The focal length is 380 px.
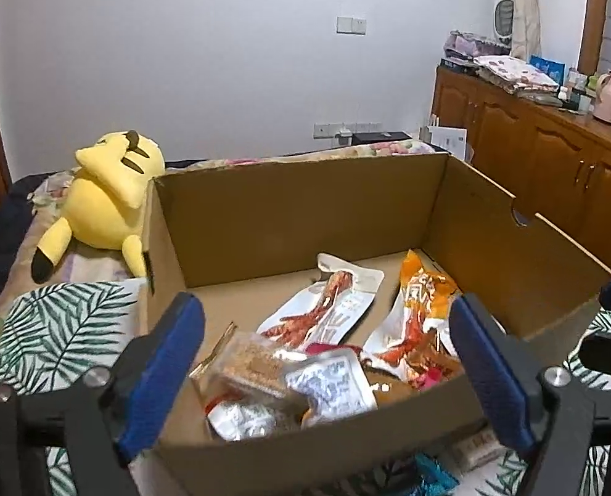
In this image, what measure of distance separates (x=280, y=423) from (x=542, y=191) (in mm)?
1687

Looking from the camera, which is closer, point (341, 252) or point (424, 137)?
point (341, 252)

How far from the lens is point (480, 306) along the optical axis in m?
0.105

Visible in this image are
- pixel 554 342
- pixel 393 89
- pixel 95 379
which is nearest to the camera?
pixel 95 379

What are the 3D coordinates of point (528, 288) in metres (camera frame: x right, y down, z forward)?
(0.200, 0.042, 0.299)

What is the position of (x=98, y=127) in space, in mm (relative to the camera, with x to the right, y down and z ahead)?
(-1111, -599, 1724)

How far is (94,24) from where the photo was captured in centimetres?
140.1

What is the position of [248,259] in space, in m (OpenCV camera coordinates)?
(-0.057, 0.012, 0.379)

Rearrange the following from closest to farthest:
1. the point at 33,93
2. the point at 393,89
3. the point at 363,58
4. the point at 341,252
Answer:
the point at 341,252 < the point at 33,93 < the point at 363,58 < the point at 393,89

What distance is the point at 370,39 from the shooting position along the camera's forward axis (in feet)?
6.073

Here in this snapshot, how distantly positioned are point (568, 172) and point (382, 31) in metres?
1.265

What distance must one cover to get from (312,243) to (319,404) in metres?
0.199

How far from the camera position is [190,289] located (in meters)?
0.375

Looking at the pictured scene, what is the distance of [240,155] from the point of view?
207.2 cm

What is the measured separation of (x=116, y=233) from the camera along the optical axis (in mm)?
776

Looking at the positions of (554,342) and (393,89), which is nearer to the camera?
(554,342)

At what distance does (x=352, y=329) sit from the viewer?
343 mm

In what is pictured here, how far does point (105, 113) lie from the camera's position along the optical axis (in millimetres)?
1691

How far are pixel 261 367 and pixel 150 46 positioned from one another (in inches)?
72.15

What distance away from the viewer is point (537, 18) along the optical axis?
4.968 feet

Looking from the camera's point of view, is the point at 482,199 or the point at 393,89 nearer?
the point at 482,199

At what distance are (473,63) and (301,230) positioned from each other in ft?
6.330

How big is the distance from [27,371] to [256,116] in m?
1.890
